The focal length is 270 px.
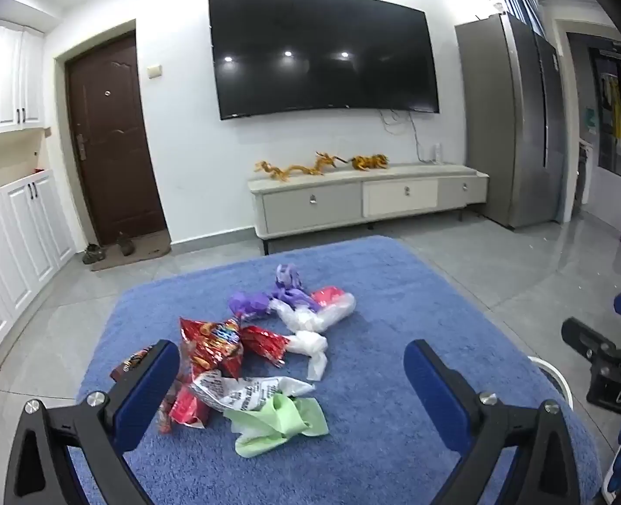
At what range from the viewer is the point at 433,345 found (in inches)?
11.45

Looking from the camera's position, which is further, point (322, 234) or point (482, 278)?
point (322, 234)

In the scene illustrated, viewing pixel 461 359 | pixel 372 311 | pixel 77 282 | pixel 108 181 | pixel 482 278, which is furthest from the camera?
pixel 108 181

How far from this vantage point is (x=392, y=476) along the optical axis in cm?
15.9

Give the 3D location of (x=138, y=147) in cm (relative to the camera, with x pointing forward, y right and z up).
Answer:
(178.9, -143.4, 90.7)

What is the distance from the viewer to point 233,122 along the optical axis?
1.445m

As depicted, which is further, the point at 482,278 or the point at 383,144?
the point at 383,144

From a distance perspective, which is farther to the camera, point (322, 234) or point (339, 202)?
point (322, 234)

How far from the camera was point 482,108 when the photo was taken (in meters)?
1.595

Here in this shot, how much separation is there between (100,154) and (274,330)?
2436 millimetres

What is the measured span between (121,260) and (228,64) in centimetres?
160.7

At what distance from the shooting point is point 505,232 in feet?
5.461

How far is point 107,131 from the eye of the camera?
64.30 inches

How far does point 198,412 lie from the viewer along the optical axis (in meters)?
0.203

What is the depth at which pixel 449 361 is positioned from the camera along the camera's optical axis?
0.265 m

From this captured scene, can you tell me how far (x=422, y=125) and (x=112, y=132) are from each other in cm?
254.4

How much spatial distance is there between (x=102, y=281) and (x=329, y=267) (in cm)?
180.3

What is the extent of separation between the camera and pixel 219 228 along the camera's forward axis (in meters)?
1.706

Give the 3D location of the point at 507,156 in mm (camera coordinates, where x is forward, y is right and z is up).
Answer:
(1530, 1508, 739)

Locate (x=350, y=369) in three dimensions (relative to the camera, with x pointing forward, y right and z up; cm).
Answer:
(27.6, 4.6, -12.9)

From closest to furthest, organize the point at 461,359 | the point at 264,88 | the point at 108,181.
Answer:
1. the point at 461,359
2. the point at 264,88
3. the point at 108,181

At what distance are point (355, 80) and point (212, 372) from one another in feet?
5.828

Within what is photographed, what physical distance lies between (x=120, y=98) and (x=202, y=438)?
2.511 meters
